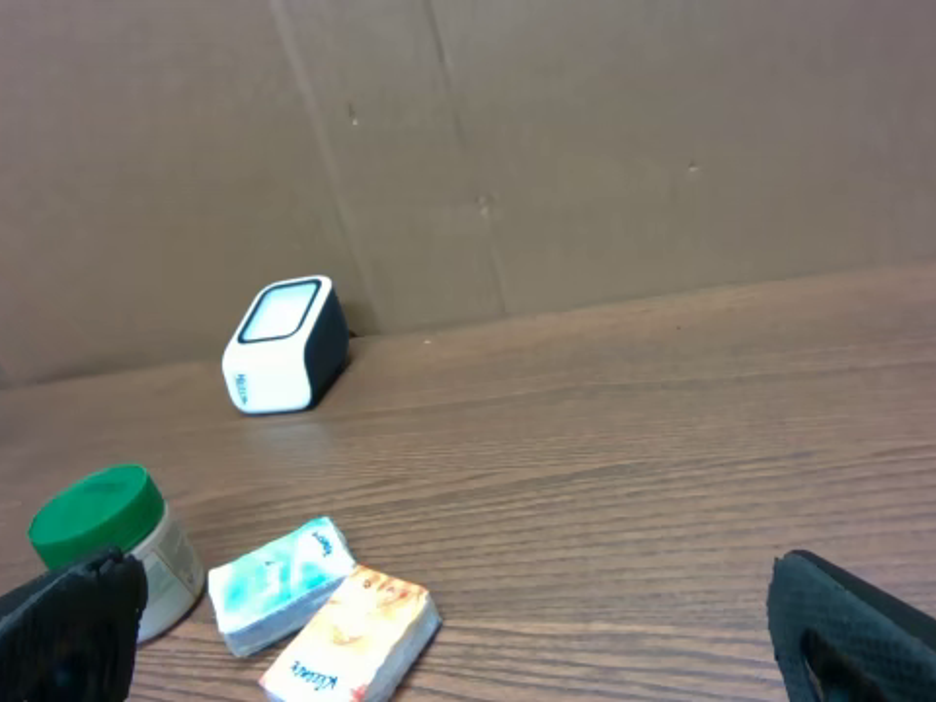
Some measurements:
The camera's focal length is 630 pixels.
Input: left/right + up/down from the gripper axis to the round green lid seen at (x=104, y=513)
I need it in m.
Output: left: 0.200 m / down: 0.153 m
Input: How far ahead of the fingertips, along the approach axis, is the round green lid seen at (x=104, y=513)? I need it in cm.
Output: around 20.0 cm
